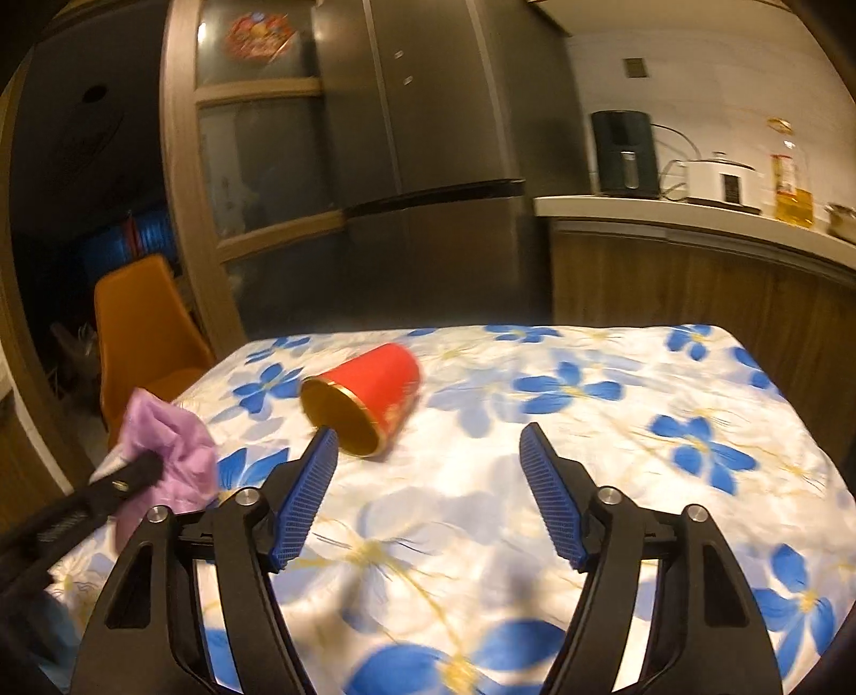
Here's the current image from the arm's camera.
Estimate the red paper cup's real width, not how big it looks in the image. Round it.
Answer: About 9 centimeters
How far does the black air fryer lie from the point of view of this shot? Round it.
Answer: About 75 centimeters
